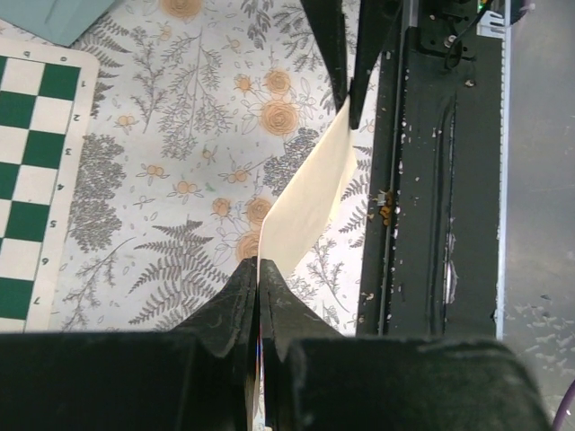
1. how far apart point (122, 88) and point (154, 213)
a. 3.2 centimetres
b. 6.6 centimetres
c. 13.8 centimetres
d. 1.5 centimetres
c
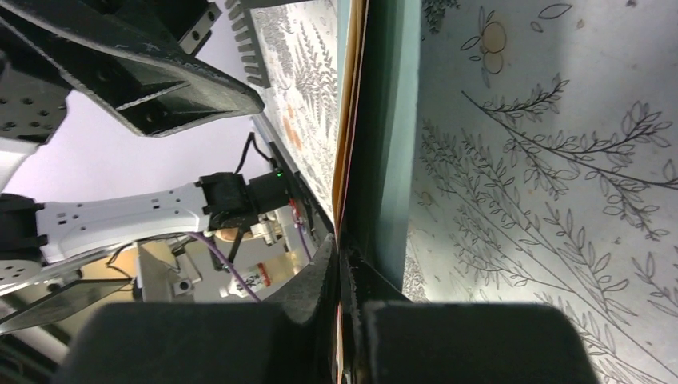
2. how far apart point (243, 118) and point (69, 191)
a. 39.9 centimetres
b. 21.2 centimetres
a
